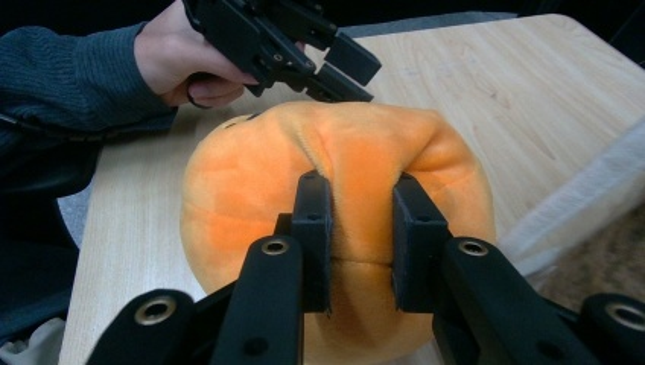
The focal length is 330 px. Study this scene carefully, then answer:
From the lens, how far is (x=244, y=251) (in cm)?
11.0

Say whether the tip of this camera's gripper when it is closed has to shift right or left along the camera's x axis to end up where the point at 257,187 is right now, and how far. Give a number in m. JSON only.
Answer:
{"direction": "left", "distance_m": 0.030}

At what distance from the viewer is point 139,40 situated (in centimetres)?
23.0

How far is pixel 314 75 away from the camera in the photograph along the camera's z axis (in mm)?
211

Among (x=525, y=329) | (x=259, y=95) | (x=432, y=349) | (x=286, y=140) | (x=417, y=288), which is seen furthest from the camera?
(x=259, y=95)

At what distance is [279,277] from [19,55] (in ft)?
0.900

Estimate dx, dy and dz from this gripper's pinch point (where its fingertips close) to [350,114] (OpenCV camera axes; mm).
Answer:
(1, -30, 4)

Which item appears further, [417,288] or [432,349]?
[432,349]

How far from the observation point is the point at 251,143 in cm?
11.8

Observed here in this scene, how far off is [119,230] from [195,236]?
0.575ft

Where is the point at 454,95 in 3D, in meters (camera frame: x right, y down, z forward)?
(0.142, -0.093, 0.354)

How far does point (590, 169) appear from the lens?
0.346 ft

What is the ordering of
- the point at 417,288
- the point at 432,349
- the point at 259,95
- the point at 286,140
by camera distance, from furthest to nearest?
1. the point at 259,95
2. the point at 432,349
3. the point at 286,140
4. the point at 417,288

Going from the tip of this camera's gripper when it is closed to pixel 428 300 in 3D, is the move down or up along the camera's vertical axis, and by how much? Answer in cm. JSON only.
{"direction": "down", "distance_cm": 2.3}

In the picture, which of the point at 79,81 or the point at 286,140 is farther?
the point at 79,81

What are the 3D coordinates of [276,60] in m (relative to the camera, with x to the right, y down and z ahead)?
(-0.026, -0.070, 0.191)

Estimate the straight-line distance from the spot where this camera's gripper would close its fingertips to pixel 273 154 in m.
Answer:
0.030

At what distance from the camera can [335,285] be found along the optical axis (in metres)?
0.095

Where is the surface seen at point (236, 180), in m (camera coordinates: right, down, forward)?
(-0.030, -0.001, 0.114)

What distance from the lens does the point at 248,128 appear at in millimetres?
125

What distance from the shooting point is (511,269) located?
0.063m

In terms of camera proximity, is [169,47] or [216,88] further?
[216,88]

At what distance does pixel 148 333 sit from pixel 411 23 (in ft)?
5.100

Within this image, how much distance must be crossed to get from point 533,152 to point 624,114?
0.128 m

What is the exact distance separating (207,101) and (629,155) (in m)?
0.254

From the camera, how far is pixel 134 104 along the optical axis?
24.7 cm

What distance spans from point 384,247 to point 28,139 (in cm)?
28.0
